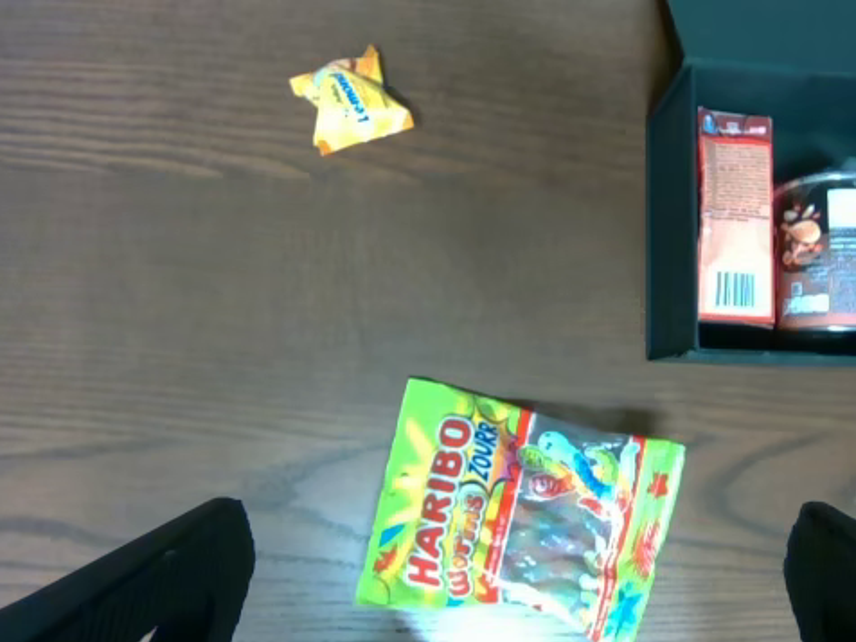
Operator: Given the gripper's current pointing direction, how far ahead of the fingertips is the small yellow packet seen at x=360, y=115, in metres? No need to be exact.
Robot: Around 0.33 metres to go.
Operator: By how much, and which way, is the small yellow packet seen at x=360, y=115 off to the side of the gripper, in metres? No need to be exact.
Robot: Looks like 0.10 metres left.
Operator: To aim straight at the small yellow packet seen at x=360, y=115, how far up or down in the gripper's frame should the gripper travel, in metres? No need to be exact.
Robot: You need 0.03 metres up.
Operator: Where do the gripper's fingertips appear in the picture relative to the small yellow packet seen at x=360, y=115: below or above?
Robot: The gripper's fingertips appear below the small yellow packet seen at x=360, y=115 in the picture.
